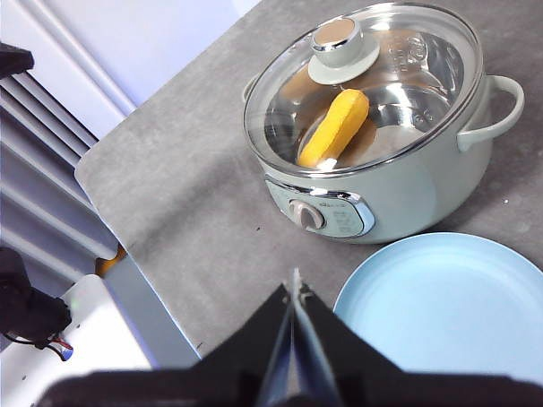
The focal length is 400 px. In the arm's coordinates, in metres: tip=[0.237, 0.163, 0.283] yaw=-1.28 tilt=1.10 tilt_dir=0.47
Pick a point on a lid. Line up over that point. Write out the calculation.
Lid: at (410, 56)
Where the gripper would land: below the image
Error right in the image ≈ 0.086 m
Error up in the image ≈ 0.363 m
Image right, in the arm's axes = (cos(yaw), sin(yaw)) = (cos(-1.28), sin(-1.28)) = (0.287, -0.958)
Image up, in the arm's axes = (-sin(yaw), cos(yaw)) = (0.958, 0.287)
Move = error right × image right + error up × image up = 0.086 × (0.287, -0.958) + 0.363 × (0.958, 0.287) = (0.372, 0.022) m
New position = tip + move = (0.237, 0.163) + (0.372, 0.022) = (0.609, 0.185) m
Length of the move = √(0.372² + 0.022²) = 0.373 m
Lined up already (within 0.02 m)? 0.373 ≥ 0.02, so no
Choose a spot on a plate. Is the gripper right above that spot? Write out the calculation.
Plate: at (444, 302)
Where the gripper would land: below the image
Error right in the image ≈ 0.062 m
Error up in the image ≈ 0.114 m
Image right, in the arm's axes = (cos(yaw), sin(yaw)) = (cos(-1.28), sin(-1.28)) = (0.287, -0.958)
Image up, in the arm's axes = (-sin(yaw), cos(yaw)) = (0.958, 0.287)
Move = error right × image right + error up × image up = 0.062 × (0.287, -0.958) + 0.114 × (0.958, 0.287) = (0.127, -0.027) m
New position = tip + move = (0.237, 0.163) + (0.127, -0.027) = (0.364, 0.136) m
Length of the move = √(0.127² + (-0.027)²) = 0.130 m
Lined up (within 0.02 m)? 0.130 ≥ 0.02, so no
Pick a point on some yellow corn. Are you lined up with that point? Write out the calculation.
Yellow corn: at (347, 114)
Where the gripper would land: below the image
Error right in the image ≈ 0.005 m
Error up in the image ≈ 0.318 m
Image right, in the arm's axes = (cos(yaw), sin(yaw)) = (cos(-1.28), sin(-1.28)) = (0.287, -0.958)
Image up, in the arm's axes = (-sin(yaw), cos(yaw)) = (0.958, 0.287)
Move = error right × image right + error up × image up = 0.005 × (0.287, -0.958) + 0.318 × (0.958, 0.287) = (0.306, 0.086) m
New position = tip + move = (0.237, 0.163) + (0.306, 0.086) = (0.543, 0.249) m
Length of the move = √(0.306² + 0.086²) = 0.318 m
Lined up (within 0.02 m)? 0.318 ≥ 0.02, so no
